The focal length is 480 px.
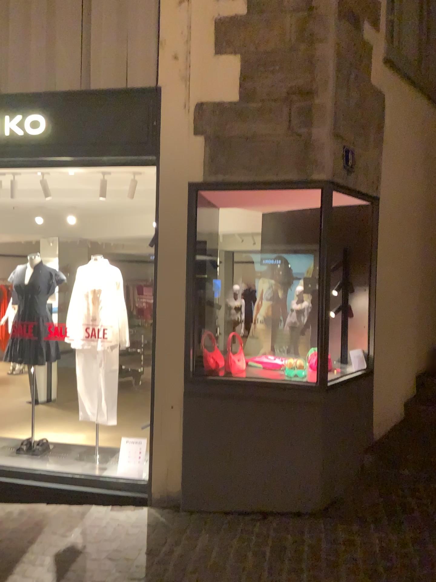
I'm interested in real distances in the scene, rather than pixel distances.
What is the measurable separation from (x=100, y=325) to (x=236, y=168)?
177 cm

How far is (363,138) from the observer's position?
380 cm

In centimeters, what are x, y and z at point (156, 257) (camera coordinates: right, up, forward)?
(-45, 21, 362)

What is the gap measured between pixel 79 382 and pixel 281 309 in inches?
78.8

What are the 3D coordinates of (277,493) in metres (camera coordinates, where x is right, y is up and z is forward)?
(0.42, -1.45, 3.37)

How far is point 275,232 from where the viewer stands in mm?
4812

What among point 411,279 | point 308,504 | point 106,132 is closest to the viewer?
point 308,504

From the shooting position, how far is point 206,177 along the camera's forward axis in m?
3.44

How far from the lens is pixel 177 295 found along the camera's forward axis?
3.56m

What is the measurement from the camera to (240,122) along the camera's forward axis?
11.2 ft

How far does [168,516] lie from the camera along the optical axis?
11.1ft

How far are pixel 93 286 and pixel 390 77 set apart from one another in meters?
3.12

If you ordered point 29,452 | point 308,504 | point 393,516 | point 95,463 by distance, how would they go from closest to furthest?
1. point 393,516
2. point 308,504
3. point 95,463
4. point 29,452

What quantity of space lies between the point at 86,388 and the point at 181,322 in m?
1.25

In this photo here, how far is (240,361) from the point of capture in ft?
12.2

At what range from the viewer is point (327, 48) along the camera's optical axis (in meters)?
3.32

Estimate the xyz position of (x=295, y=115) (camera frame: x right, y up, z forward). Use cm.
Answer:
(54, 117, 336)

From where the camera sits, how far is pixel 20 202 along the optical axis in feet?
14.2

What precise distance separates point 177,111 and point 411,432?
10.9 feet

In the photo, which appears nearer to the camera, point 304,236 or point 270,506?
point 270,506

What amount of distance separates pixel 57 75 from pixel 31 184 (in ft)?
3.06

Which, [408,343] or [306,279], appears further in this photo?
[408,343]
